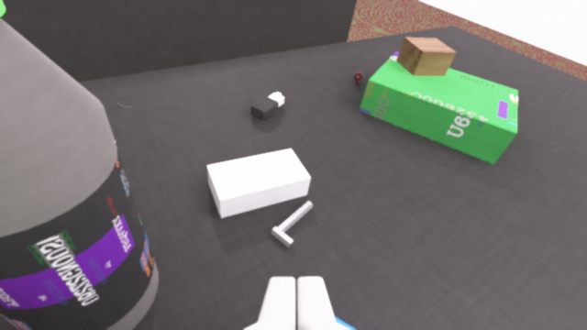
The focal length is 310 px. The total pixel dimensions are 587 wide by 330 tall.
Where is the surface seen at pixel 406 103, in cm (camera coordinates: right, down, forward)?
(10.5, -5.7, 28.6)

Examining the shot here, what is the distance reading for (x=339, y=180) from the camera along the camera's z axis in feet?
0.78

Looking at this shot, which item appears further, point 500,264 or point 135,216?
point 500,264

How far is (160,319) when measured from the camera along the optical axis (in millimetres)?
149

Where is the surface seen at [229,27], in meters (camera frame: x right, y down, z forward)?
(-0.130, -0.281, 0.630)

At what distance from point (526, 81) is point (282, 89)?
0.36m

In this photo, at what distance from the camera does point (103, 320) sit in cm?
12.5

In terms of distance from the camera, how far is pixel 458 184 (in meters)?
0.25

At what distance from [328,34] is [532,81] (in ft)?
1.59

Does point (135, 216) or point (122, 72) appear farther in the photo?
point (122, 72)

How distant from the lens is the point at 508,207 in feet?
0.78

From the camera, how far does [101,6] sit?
49.0 centimetres

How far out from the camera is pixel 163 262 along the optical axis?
0.560ft

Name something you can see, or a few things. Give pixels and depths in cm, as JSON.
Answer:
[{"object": "box", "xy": [445, 108], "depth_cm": 27.2}, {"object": "block", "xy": [257, 181], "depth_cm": 20.1}, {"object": "bolt", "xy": [358, 77], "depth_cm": 35.8}, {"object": "bottle", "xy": [64, 203], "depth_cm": 8.6}, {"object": "hex key", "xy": [289, 224], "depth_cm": 19.5}, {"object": "plug", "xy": [267, 106], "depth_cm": 27.6}]

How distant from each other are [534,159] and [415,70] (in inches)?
5.48

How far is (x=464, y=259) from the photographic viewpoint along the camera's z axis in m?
0.20

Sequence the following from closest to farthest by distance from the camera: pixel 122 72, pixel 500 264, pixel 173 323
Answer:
pixel 173 323, pixel 500 264, pixel 122 72
